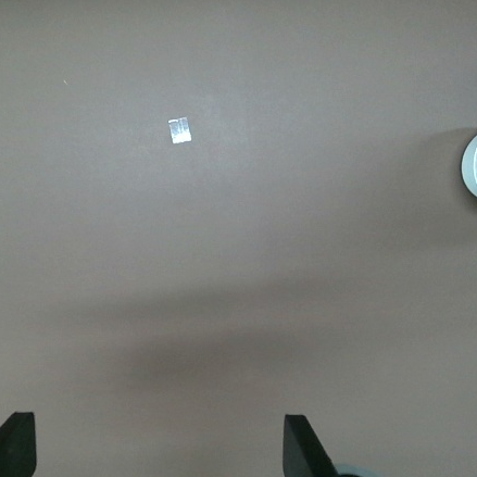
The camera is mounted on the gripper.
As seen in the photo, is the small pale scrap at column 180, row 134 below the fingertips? No
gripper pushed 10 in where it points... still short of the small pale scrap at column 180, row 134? Yes
